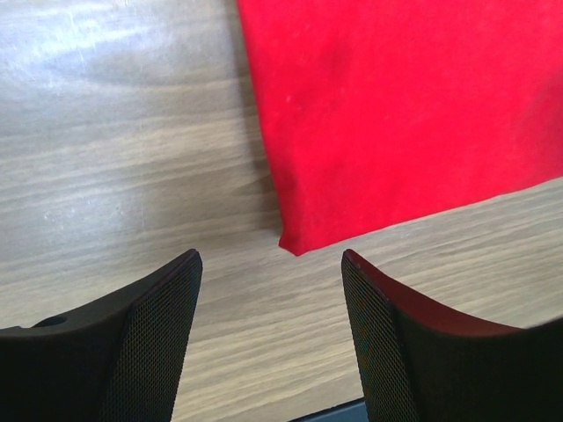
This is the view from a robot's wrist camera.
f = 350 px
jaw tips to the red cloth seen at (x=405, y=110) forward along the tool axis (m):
0.078
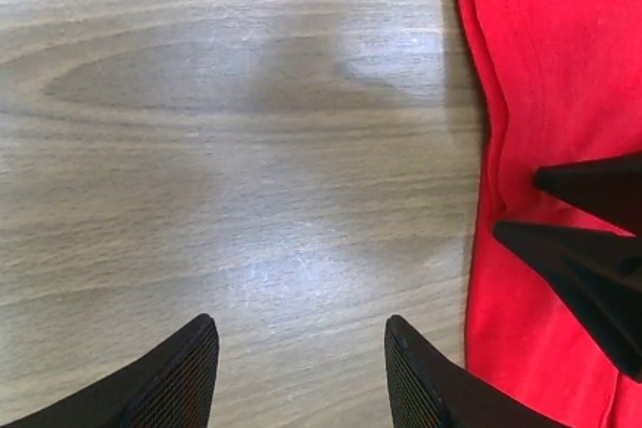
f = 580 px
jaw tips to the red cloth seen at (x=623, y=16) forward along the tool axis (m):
0.162
